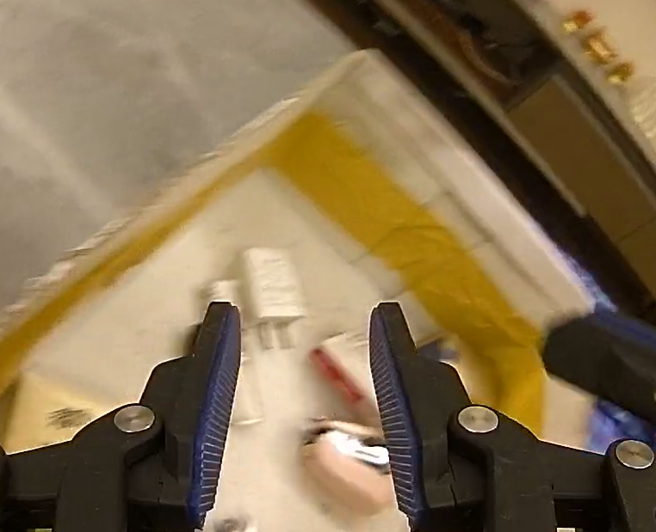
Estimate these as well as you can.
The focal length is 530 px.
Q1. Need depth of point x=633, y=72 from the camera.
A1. That's 1.498m.

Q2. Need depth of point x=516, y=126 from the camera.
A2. That's 1.437m.

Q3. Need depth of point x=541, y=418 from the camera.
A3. That's 0.285m.

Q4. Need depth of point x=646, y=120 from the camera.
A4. That's 1.447m.

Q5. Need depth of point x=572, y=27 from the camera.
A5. That's 1.472m.

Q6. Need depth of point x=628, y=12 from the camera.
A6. That's 1.381m.

